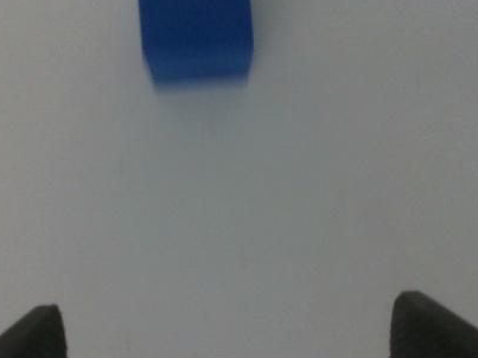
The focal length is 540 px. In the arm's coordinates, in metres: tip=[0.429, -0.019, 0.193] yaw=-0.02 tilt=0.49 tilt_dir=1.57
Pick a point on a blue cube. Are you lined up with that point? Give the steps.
Blue cube: at (196, 20)
Spot straight below the gripper: (233, 293)
Gap right in the image ~ -0.012 m
Gap up in the image ~ 0.126 m
Image right, in the arm's axes = (cos(yaw), sin(yaw)) = (cos(-0.02), sin(-0.02)) = (1.000, -0.020)
Image up, in the arm's axes = (-sin(yaw), cos(yaw)) = (0.020, 1.000)
Move = gap right * image right + gap up * image up = -0.012 * (1.000, -0.020) + 0.126 * (0.020, 1.000) = (-0.009, 0.126) m
Goal = tip + move = (0.429, -0.019) + (-0.009, 0.126) = (0.420, 0.107) m
Length of the move = sqrt((-0.009)**2 + 0.126**2) = 0.126 m
Lined up (within 0.02 m)? 0.126 >= 0.02, so no
